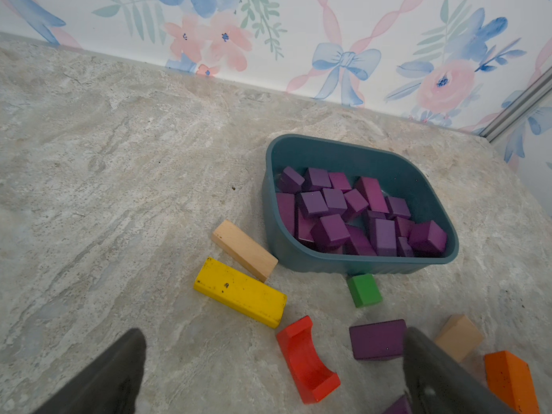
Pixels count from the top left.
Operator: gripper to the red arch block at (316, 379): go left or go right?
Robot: Right.
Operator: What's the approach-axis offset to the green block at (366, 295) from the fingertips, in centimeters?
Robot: 15.4 cm.
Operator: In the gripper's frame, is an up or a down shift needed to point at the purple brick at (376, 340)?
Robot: Down.
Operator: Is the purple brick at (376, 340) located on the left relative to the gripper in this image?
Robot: No.
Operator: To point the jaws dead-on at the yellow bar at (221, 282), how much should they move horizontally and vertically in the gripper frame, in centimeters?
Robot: 5.2 cm left, 10.7 cm down.
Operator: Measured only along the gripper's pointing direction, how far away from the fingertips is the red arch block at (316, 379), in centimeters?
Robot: 7.2 cm.
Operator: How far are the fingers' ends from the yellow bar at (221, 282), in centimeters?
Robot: 17.6 cm.
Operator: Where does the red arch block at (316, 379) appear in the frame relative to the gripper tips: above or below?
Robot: Below.
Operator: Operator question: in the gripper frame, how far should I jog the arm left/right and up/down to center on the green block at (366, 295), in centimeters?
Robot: 10.3 cm right, 15.1 cm down.
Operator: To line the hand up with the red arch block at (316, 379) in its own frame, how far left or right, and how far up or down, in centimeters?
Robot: 3.5 cm right, 15.5 cm down.
